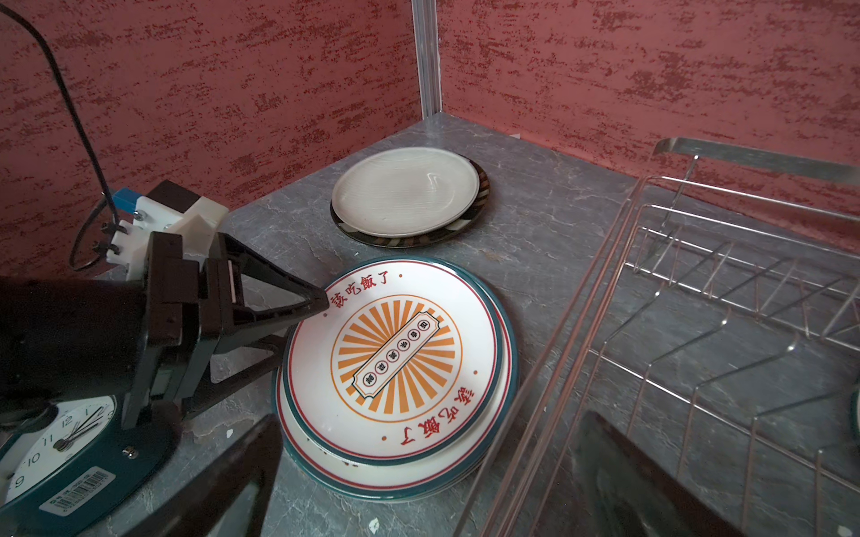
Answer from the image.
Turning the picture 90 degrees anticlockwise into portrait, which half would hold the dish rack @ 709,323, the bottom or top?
top

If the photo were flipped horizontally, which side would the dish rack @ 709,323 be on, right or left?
left

